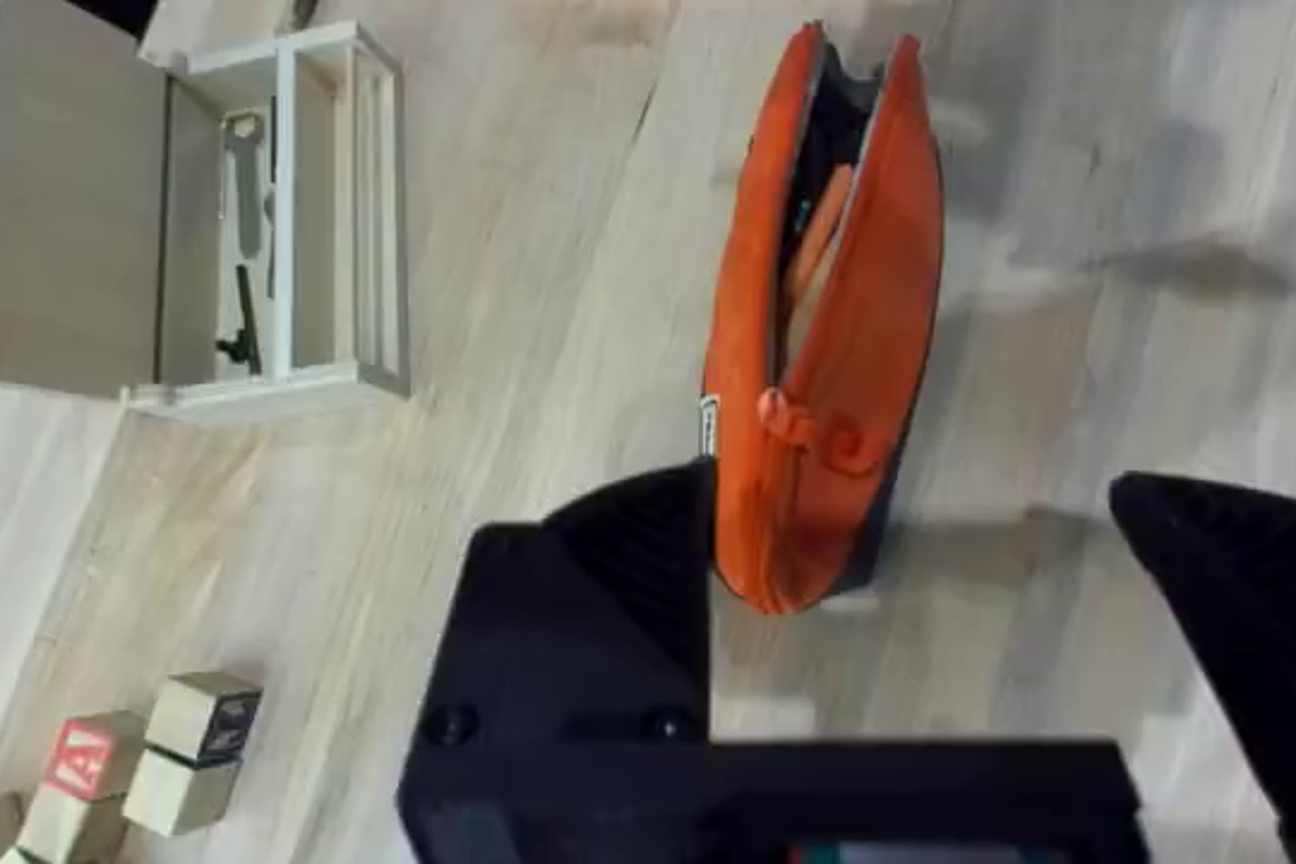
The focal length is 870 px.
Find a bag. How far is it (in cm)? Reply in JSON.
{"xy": [834, 250], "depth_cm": 30.8}
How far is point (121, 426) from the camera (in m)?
0.47
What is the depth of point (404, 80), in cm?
46.9
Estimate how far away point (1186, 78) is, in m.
0.38
